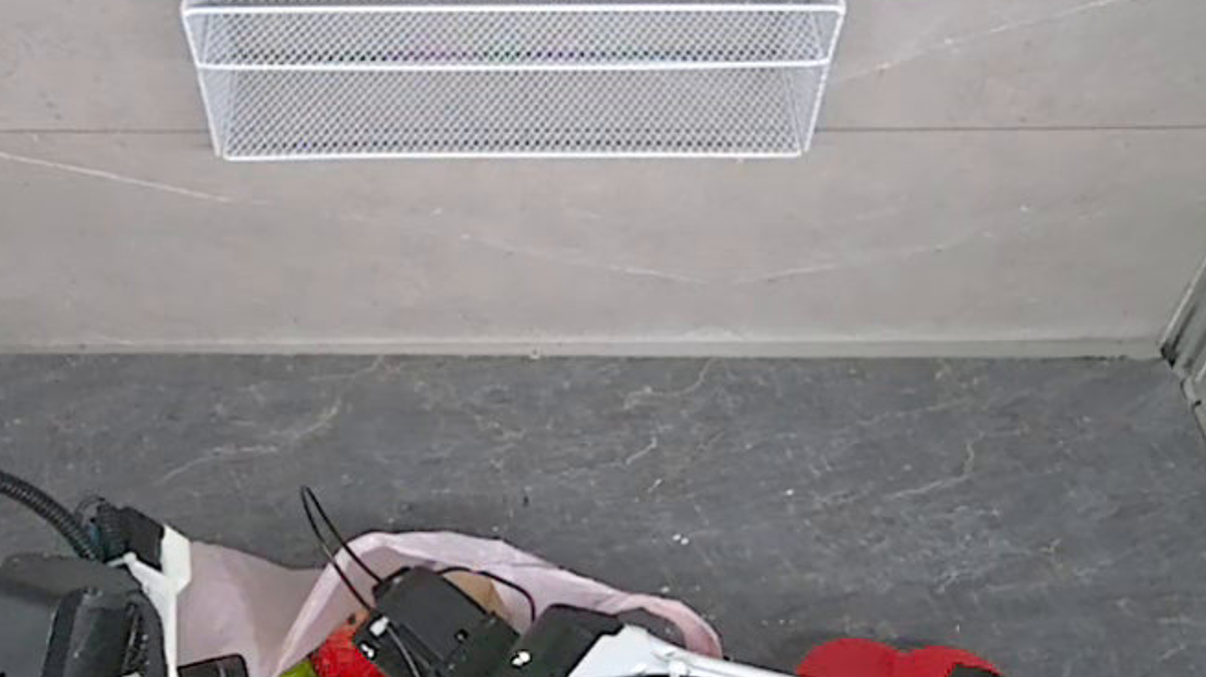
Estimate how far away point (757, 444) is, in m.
1.167
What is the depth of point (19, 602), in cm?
51.8
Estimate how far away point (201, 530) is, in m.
1.109
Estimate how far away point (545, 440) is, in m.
1.166
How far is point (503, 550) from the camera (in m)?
0.843
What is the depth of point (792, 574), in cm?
108.1
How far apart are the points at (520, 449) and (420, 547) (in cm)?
34.2
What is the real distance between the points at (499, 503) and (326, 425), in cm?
17.7
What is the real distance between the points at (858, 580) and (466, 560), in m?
0.393
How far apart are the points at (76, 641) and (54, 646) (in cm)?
1.4
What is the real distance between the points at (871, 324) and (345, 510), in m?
0.523
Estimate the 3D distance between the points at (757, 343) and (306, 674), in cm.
56.1
